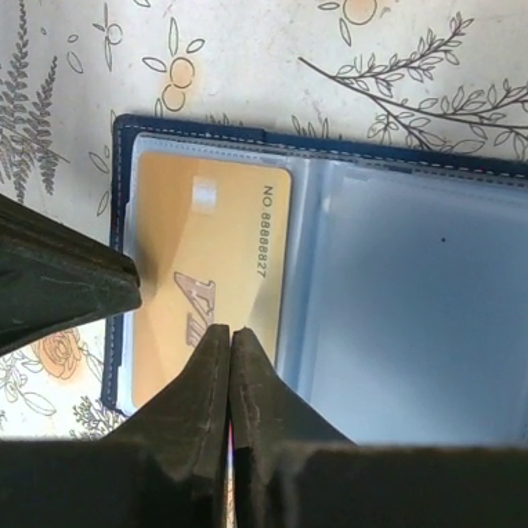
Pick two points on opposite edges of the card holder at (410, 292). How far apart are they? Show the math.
Actual span ~ 6.5 cm
Endpoints: (394, 423), (428, 153)
Apparent span = sqrt((428 - 394)**2 + (423 - 153)**2) = 272 px
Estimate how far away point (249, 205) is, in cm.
16.2
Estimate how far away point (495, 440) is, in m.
0.125
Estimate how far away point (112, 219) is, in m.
0.207
